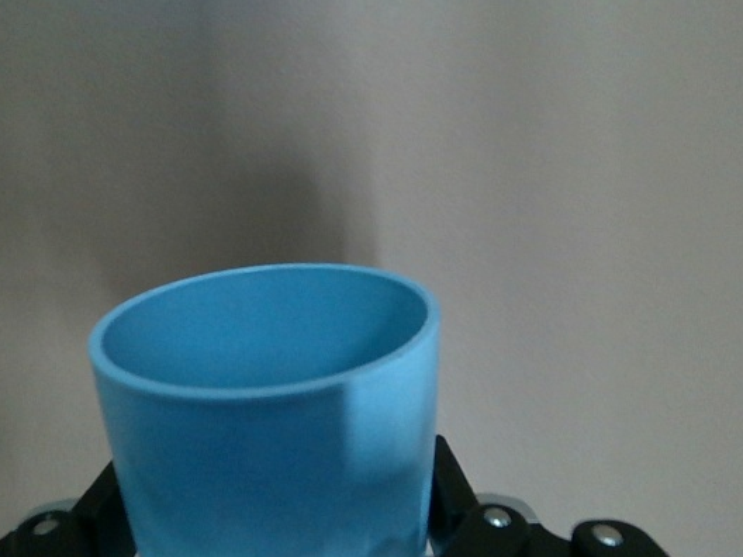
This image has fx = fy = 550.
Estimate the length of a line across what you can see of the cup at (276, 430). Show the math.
Actual size ≈ 7.0 cm
Opposite edges: (106, 430), (435, 430)
Size in pixels = 435 - 106 = 329 px
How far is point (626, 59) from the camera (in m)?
0.206
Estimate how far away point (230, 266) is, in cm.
19.8
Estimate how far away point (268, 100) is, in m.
0.195
